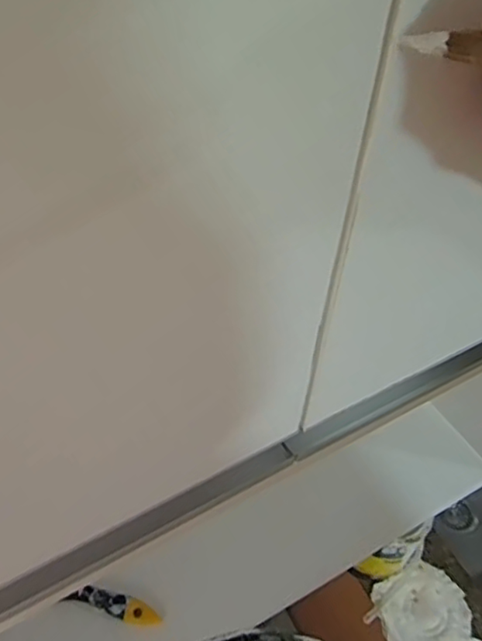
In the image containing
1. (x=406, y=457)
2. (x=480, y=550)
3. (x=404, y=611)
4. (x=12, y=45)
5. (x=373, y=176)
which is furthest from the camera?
(x=480, y=550)

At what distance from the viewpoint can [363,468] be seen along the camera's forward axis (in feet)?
2.35

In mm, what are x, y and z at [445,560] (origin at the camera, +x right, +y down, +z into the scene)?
(418, 488, 1239)

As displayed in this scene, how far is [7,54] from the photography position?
431mm

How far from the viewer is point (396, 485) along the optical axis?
0.71 metres

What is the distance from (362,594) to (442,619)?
15.2cm

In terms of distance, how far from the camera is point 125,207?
473 mm

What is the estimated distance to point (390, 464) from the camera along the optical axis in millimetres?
730

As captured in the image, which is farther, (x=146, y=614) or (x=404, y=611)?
(x=404, y=611)

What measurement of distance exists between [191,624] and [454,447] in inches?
14.61

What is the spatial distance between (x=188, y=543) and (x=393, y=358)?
1.226 ft

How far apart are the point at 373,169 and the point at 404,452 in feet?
2.00

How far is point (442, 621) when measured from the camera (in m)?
1.16

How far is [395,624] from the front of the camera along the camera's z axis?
1.16 m

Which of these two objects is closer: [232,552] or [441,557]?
[232,552]

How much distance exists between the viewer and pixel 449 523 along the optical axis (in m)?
1.51

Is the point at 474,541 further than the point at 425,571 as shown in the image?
Yes

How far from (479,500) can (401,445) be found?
980mm

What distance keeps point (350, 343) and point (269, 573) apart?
37.5 centimetres

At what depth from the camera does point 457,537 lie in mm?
1501

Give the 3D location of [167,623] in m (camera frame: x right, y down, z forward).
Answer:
(-0.075, 0.304, 0.599)

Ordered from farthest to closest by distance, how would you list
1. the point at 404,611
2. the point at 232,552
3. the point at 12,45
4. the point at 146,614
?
the point at 404,611 > the point at 232,552 > the point at 146,614 > the point at 12,45

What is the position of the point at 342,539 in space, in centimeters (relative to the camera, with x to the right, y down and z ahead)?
(11.5, 24.8, 68.3)
